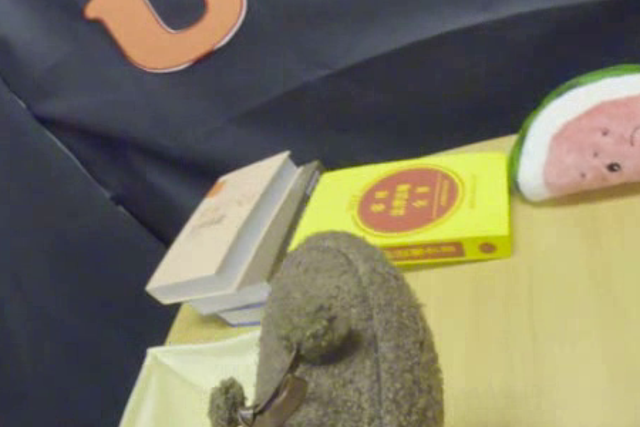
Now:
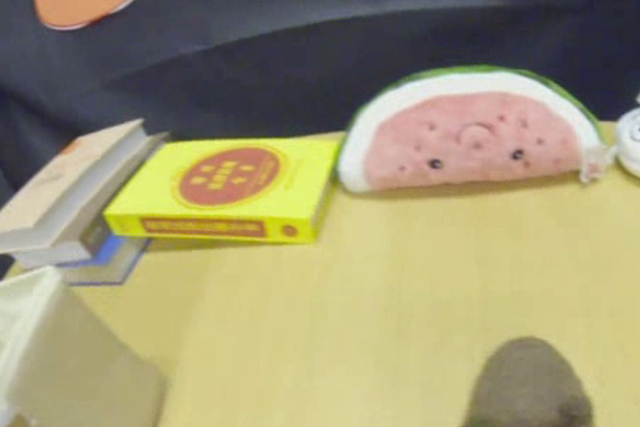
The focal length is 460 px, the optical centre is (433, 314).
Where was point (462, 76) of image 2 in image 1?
[619, 78]
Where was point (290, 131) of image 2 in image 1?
[442, 146]
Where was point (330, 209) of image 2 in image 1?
[517, 222]
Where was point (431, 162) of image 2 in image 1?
[610, 167]
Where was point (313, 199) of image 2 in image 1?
[503, 215]
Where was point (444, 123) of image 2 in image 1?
[615, 127]
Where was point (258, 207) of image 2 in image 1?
[450, 228]
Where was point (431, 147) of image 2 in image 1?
[608, 152]
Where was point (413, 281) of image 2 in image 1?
[623, 284]
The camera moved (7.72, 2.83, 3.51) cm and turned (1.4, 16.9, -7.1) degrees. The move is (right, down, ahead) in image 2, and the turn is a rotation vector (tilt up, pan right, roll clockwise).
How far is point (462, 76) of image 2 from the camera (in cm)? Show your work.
In image 1: (619, 78)
Lens distortion: too large to triangulate
Depth by eye ≈ 44.2 cm
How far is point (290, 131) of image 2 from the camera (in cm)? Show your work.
In image 1: (442, 146)
Lens distortion: too large to triangulate
Depth by eye ≈ 75.2 cm
